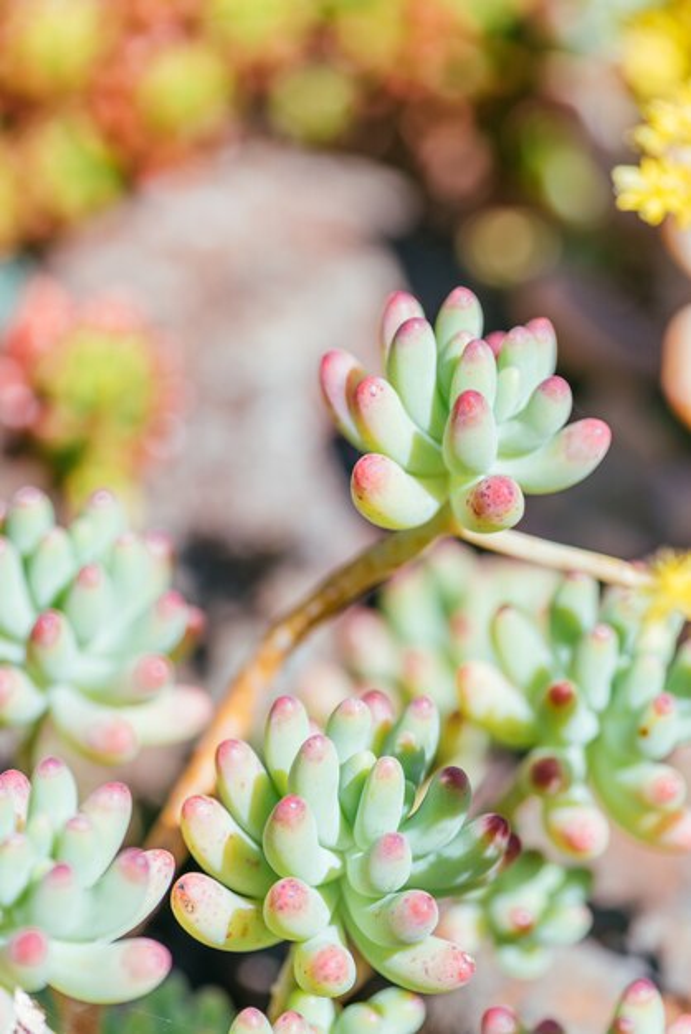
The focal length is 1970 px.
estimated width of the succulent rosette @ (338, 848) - 4 centimeters
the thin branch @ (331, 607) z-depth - 31 centimeters
